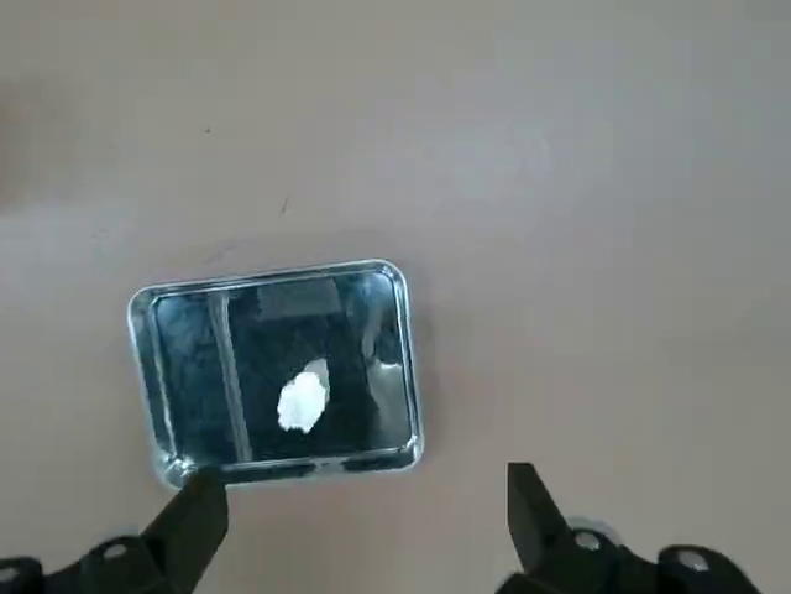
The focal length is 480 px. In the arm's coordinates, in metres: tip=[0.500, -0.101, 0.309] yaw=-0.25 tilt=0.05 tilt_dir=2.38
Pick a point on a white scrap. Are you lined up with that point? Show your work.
White scrap: at (305, 395)
Spot straight below the gripper: (403, 327)
Error right in the image ≈ -0.096 m
Error up in the image ≈ -0.067 m
Image right, in the arm's axes = (cos(yaw), sin(yaw)) = (cos(-0.25), sin(-0.25)) = (0.969, -0.247)
Image up, in the arm's axes = (-sin(yaw), cos(yaw)) = (0.247, 0.969)
Move = error right × image right + error up × image up = -0.096 × (0.969, -0.247) + (-0.067) × (0.247, 0.969) = (-0.110, -0.041) m
Goal = tip + move = (0.500, -0.101) + (-0.110, -0.041) = (0.390, -0.142) m
Distance to move = √((-0.110)² + (-0.041)²) = 0.117 m
Lined up (within 0.02 m)? 0.117 ≥ 0.02, so no
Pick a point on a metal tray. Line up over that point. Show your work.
Metal tray: at (220, 345)
Spot straight below the gripper: (403, 327)
Error right in the image ≈ -0.178 m
Error up in the image ≈ -0.018 m
Image right, in the arm's axes = (cos(yaw), sin(yaw)) = (cos(-0.25), sin(-0.25)) = (0.969, -0.247)
Image up, in the arm's axes = (-sin(yaw), cos(yaw)) = (0.247, 0.969)
Move = error right × image right + error up × image up = -0.178 × (0.969, -0.247) + (-0.018) × (0.247, 0.969) = (-0.177, 0.027) m
Goal = tip + move = (0.500, -0.101) + (-0.177, 0.027) = (0.323, -0.074) m
Distance to move = √((-0.177)² + 0.027²) = 0.179 m
Lined up to begin with (within 0.02 m)? 0.179 ≥ 0.02, so no
